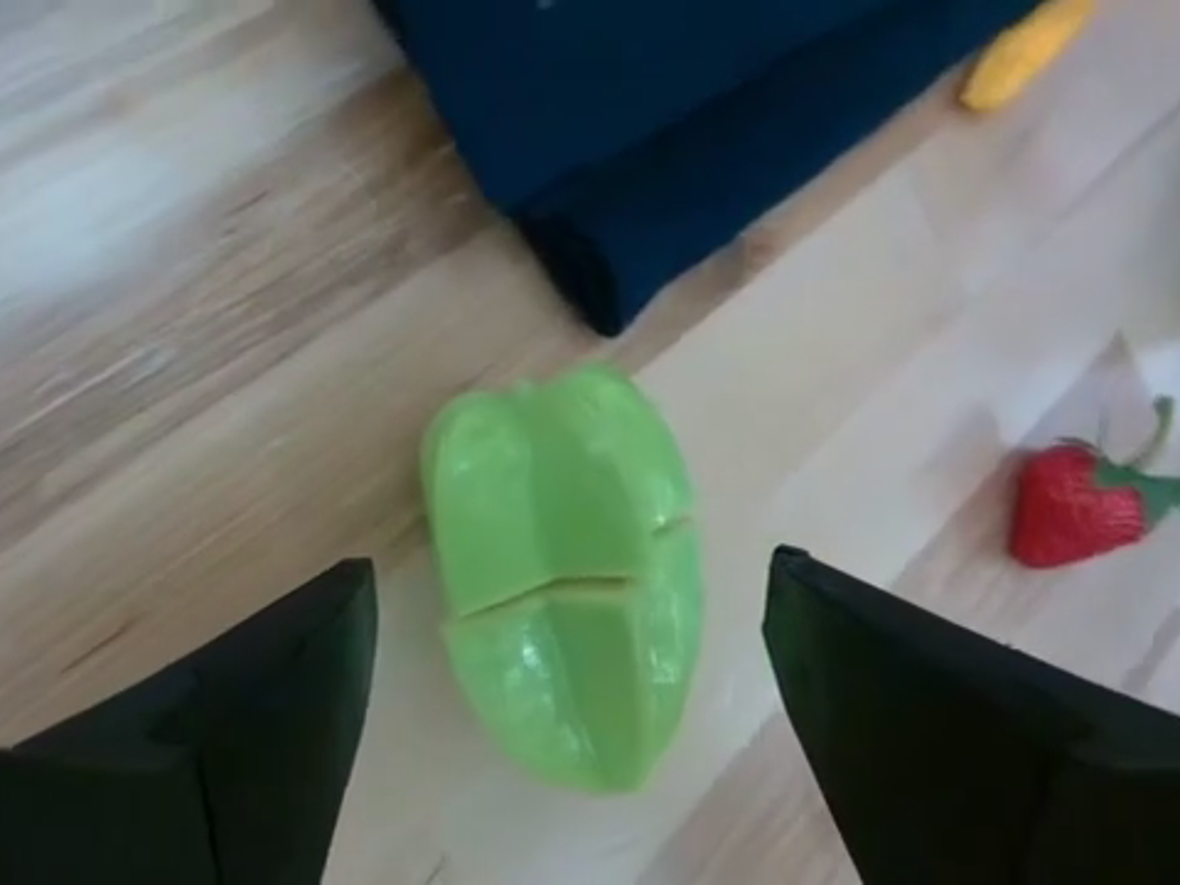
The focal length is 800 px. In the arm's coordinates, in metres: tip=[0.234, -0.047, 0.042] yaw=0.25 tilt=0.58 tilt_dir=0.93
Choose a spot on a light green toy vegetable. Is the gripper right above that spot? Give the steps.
Light green toy vegetable: at (564, 578)
Where the gripper would land: (492, 570)
Offset right in the image ≈ 0.011 m
Offset up in the image ≈ -0.002 m
Image right, in the arm's axes = (cos(yaw), sin(yaw)) = (cos(0.25), sin(0.25)) = (0.969, 0.247)
Image up, in the arm's axes = (-sin(yaw), cos(yaw)) = (-0.247, 0.969)
Move = offset right · image right + offset up · image up = 0.011 · (0.969, 0.247) + (-0.002) · (-0.247, 0.969) = (0.011, 0.001) m
New position = tip + move = (0.234, -0.047) + (0.011, 0.001) = (0.245, -0.046) m
Distance to move = √(0.011² + 0.001²) = 0.011 m
Lined up (within 0.02 m)? 0.011 < 0.02, so yes
